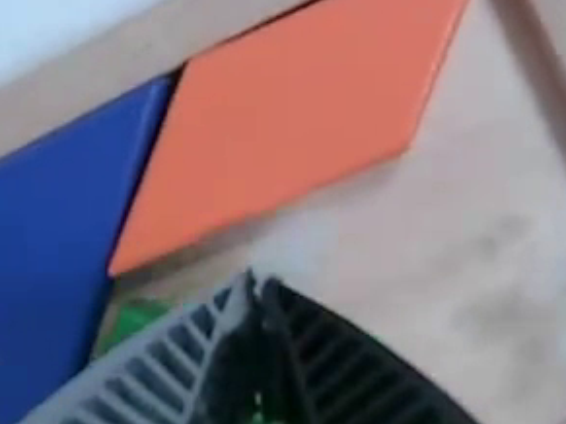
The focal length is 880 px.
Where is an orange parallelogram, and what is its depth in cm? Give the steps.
Location: (310, 100)
Endpoints: (265, 24), (337, 182)
Size in pixels = sqrt((337 - 265)^2 + (182 - 24)^2) = 174 px
Physical size: about 2.8 cm
Depth = focal length * physical size / size in pixels = 880 * 2.8 / 174 = 14.2 cm
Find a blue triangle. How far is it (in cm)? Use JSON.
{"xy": [26, 246], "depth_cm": 14.5}
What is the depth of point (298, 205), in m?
0.144
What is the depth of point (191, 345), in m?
0.113
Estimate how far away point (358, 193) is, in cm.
14.3
